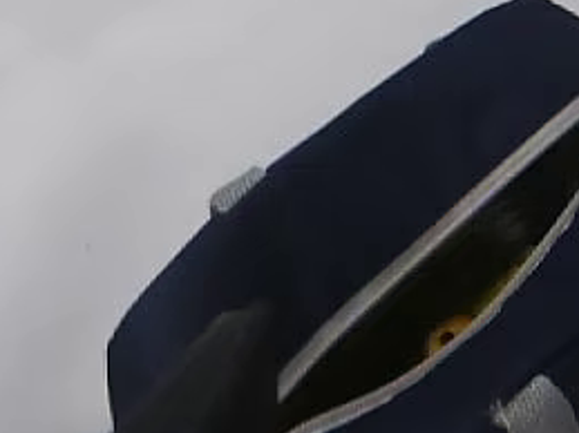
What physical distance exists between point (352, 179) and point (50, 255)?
1.142 ft

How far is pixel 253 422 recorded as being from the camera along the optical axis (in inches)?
4.27

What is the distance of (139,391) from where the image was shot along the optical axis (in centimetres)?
33.3

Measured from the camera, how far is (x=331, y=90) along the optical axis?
2.402ft

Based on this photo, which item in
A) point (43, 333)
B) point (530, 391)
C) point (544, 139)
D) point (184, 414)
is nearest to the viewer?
point (184, 414)

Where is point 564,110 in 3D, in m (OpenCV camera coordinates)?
(0.091, -0.035, 0.354)

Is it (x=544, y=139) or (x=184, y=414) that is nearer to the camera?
(x=184, y=414)

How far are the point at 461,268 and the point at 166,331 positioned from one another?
0.10m

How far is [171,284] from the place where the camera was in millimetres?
338

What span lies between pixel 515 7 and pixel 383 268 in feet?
0.37

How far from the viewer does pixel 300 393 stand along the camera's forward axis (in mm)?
342

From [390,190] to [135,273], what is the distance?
312 mm

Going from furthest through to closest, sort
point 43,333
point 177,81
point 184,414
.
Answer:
point 177,81 → point 43,333 → point 184,414

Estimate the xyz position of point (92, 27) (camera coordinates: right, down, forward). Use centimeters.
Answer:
(-14.5, -14.2, 84.1)

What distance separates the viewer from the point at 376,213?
0.35 metres

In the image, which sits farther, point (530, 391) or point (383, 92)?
point (383, 92)

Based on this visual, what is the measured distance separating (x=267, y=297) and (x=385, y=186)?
53 millimetres

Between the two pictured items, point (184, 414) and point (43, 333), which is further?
point (43, 333)

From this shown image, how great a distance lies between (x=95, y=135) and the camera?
74.5 cm

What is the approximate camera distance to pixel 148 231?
66.7 cm

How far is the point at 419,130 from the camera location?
1.190ft

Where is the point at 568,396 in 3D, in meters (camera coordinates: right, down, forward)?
(0.075, 0.049, 0.291)

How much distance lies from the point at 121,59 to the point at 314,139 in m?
0.47
